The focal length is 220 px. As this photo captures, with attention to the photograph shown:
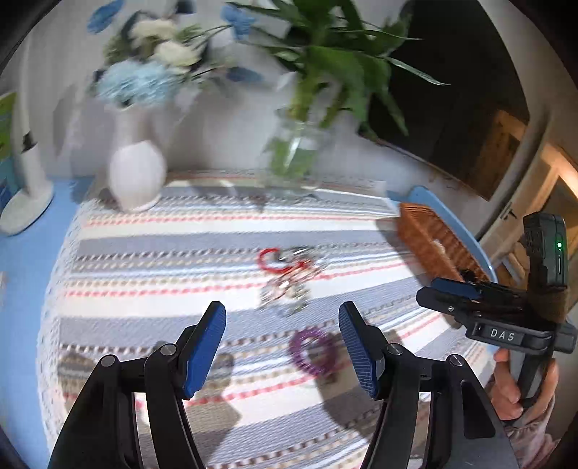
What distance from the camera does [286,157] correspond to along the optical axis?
362 millimetres

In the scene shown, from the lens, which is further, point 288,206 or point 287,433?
point 288,206

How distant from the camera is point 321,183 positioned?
51.3 cm

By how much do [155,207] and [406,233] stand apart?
475mm

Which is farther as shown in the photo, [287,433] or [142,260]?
[142,260]

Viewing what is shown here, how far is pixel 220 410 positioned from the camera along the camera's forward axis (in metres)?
0.158

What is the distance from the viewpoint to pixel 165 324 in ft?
0.657

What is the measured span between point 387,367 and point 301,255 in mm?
262

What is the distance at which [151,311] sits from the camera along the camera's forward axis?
20.4cm

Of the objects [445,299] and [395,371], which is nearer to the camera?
[395,371]

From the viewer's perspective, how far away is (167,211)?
12.24 inches

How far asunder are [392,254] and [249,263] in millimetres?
277

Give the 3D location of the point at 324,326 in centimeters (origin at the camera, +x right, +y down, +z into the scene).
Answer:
(4.9, 9.7, 25.5)

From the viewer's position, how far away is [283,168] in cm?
37.7

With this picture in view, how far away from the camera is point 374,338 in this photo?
0.082 meters

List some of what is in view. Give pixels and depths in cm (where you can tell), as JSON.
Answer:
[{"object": "purple coil band", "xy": [312, 352]}, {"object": "striped cloth", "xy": [180, 252], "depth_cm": 26.9}]

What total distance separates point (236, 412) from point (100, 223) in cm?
31.7

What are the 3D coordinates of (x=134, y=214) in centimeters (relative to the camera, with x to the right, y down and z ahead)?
(-23.1, -5.0, 28.7)
